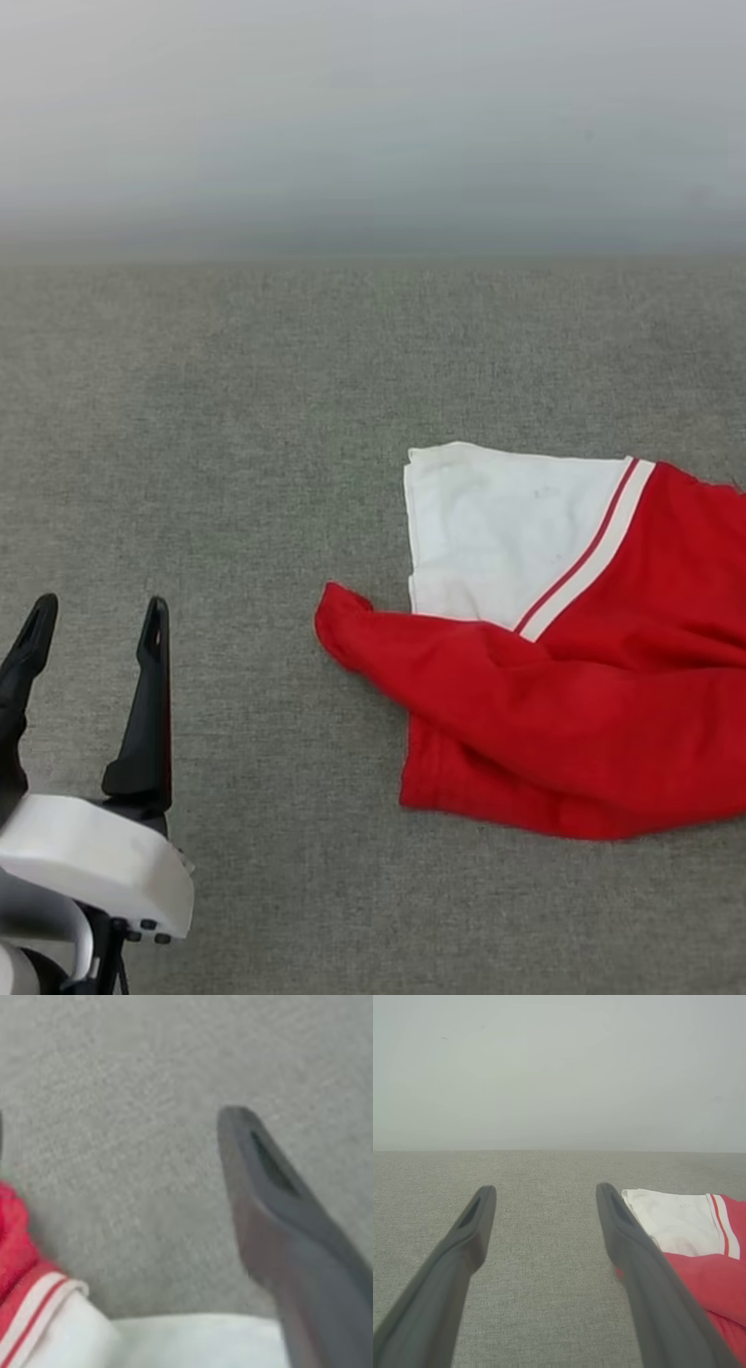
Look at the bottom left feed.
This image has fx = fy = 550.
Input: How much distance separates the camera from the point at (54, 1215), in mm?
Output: Approx. 213 mm.
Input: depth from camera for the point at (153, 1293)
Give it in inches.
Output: Approx. 7.7 in.
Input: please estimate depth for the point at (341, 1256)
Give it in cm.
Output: Approx. 8.2 cm.
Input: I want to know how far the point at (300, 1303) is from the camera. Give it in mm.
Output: Approx. 79 mm.
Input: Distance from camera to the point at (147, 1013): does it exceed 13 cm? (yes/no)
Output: Yes.
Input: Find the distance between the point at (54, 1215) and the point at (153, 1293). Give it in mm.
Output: Approx. 49 mm.
